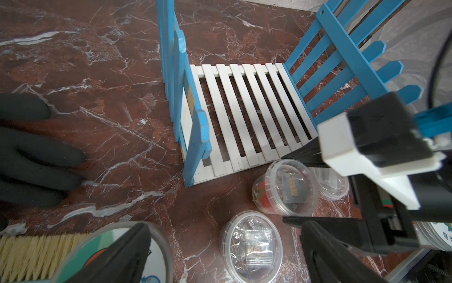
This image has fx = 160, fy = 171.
The lateral correction needed for the black glove is to the left.
Along the gripper's pointing direction, the black glove lies ahead of the fingertips by 10 cm.
